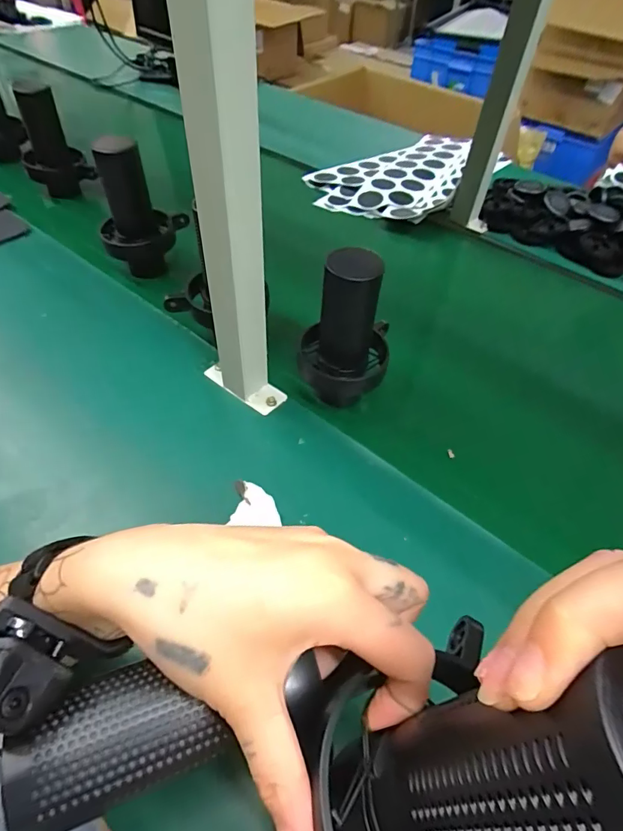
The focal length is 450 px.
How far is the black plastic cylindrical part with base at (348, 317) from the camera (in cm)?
47.8
